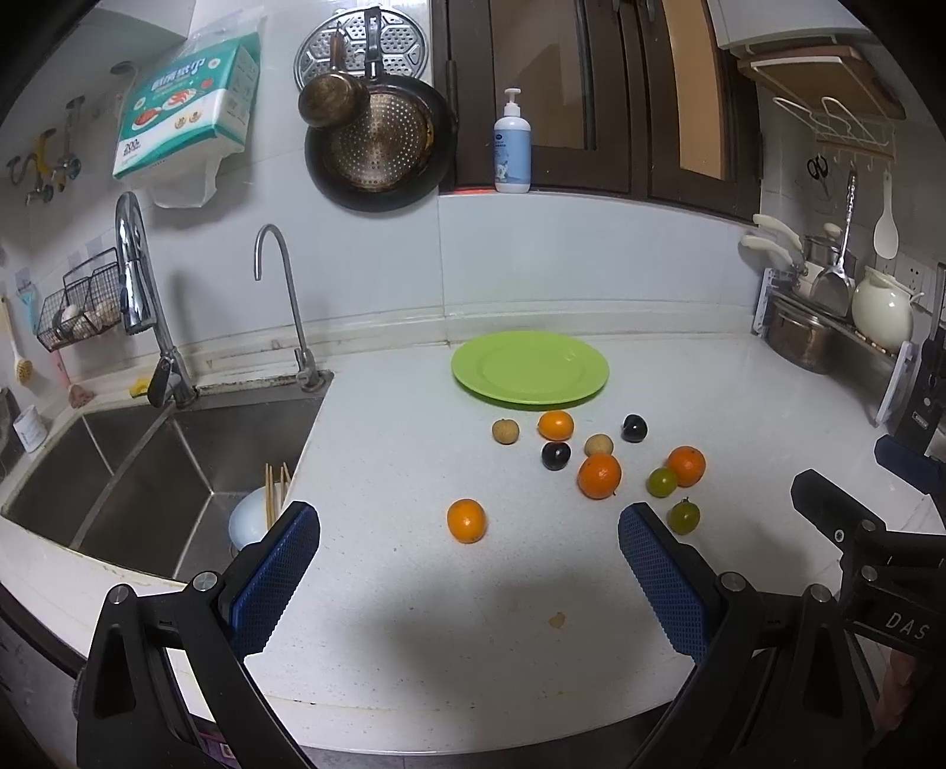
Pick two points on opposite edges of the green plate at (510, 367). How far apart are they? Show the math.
Physical size ≈ 21.5 cm
Opposite edges: (451, 361), (608, 374)
Size in pixels = √((608 − 451)² + (374 − 361)²) = 158 px
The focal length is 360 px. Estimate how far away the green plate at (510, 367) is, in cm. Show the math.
Depth = focal length × physical size ÷ size in pixels = 360 × 21.5 ÷ 158 = 49.0 cm
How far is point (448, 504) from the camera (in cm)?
30.7
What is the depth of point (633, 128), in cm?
48.6
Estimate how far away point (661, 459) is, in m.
0.338
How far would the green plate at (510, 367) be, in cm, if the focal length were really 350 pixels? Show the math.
Depth = focal length × physical size ÷ size in pixels = 350 × 21.5 ÷ 158 = 47.6 cm
